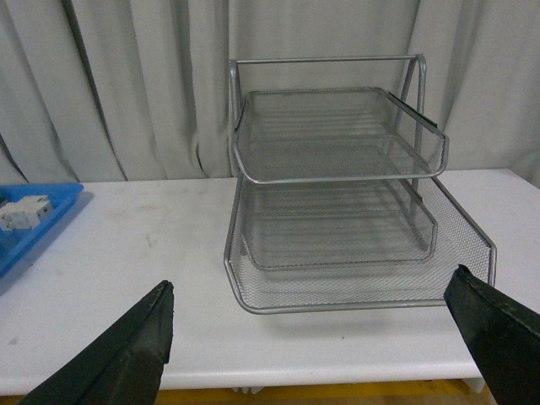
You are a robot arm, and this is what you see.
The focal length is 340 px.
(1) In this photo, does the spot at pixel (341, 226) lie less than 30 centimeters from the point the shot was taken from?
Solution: No.
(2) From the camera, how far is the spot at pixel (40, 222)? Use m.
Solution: 0.590 meters.
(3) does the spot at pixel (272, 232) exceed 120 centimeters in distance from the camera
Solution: No.
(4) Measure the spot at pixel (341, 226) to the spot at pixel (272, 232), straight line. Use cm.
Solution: 11.9 centimeters.
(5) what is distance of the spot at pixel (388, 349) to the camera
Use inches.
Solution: 14.7 inches.
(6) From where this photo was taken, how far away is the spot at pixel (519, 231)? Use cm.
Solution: 55.5 centimeters.
